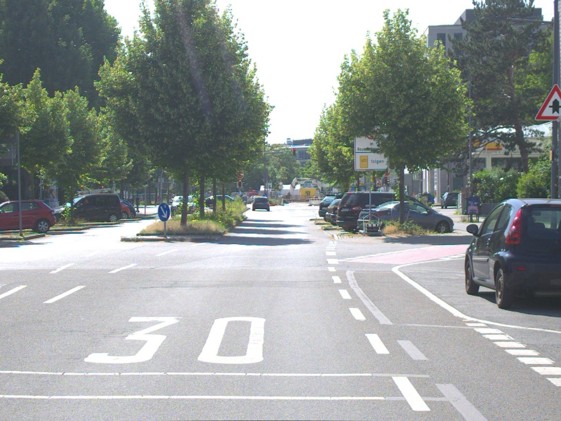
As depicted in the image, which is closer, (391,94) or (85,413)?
(85,413)

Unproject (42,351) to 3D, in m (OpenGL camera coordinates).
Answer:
(-2.29, -1.34, -11.51)

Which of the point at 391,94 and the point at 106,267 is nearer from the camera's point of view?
the point at 106,267

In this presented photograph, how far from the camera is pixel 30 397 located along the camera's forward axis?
8.99m

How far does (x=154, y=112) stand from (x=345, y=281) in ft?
76.5

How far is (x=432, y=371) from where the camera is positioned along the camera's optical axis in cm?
1039

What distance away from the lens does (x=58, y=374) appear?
10.1 m

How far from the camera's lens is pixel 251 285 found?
64.4 feet

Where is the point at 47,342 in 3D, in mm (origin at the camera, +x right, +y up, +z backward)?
(-2362, -1336, -12154)

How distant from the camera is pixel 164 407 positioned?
856cm

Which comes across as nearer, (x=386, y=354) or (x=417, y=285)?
(x=386, y=354)

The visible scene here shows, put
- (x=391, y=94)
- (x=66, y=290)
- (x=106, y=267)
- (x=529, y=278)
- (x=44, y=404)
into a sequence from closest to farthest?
(x=44, y=404)
(x=529, y=278)
(x=66, y=290)
(x=106, y=267)
(x=391, y=94)

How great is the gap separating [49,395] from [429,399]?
2870 millimetres

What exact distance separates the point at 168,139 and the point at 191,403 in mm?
34555

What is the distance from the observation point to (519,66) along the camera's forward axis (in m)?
78.1

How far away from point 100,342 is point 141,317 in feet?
7.70

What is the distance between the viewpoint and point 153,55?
43239 millimetres

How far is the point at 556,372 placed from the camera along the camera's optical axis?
10375 mm

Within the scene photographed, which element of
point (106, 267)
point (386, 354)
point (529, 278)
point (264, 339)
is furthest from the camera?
point (106, 267)

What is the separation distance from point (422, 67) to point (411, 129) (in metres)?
2.23

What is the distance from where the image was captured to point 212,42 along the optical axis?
43568mm

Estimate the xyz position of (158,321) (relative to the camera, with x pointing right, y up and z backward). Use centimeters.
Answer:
(-145, -131, -1424)

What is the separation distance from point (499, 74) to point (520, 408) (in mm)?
67922
